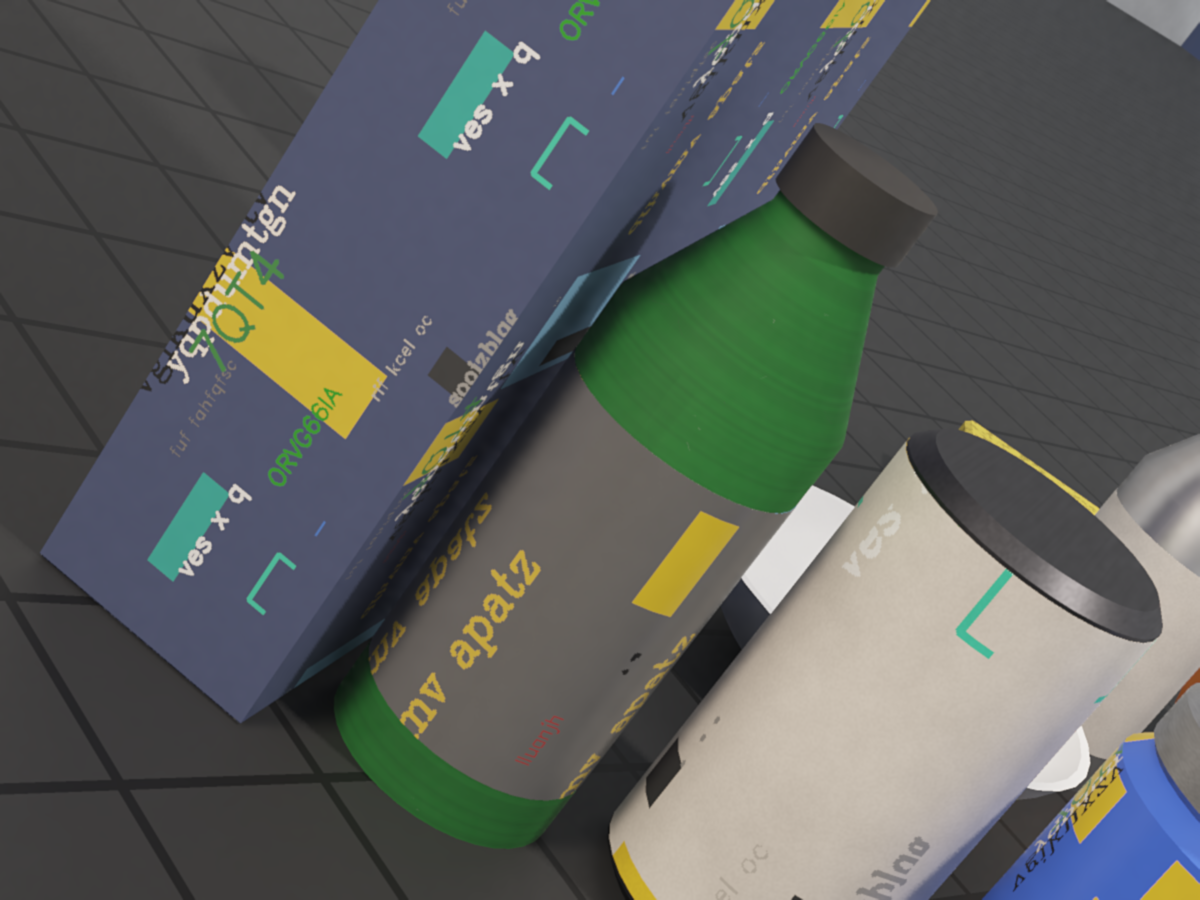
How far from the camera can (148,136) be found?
0.662m

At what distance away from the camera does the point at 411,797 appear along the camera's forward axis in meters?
0.437

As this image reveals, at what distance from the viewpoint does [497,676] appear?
0.424 m

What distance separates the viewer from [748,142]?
0.466m

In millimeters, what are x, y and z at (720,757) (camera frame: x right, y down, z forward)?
(26, 66, 443)

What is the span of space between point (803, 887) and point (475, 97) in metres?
0.178

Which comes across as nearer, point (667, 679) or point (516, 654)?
point (516, 654)

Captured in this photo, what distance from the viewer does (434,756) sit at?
0.433 m

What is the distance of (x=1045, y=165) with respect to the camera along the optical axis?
189.1 cm

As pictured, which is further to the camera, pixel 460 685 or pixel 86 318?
pixel 86 318

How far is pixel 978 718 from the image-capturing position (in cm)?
41.7

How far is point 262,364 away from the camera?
409mm

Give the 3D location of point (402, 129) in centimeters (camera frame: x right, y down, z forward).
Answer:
(-3.7, -6.0, 39.0)

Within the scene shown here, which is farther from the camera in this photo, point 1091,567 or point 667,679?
point 667,679

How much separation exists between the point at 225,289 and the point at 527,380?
6.7cm

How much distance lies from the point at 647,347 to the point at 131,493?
0.364 feet

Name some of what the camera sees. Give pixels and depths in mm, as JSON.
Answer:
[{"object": "can", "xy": [894, 691], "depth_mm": 419}]

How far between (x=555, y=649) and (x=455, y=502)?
2.17 inches
